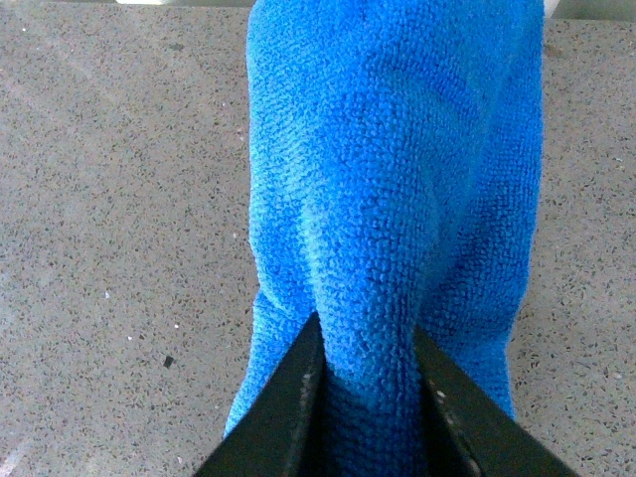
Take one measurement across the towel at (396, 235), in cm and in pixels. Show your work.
True span ≈ 8.4 cm
Opposite edges: (250, 227), (532, 243)
Span in pixels = √((532 − 250)² + (243 − 227)²) = 282 px
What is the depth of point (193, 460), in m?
0.233
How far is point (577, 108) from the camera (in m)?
0.253
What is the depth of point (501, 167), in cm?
12.3
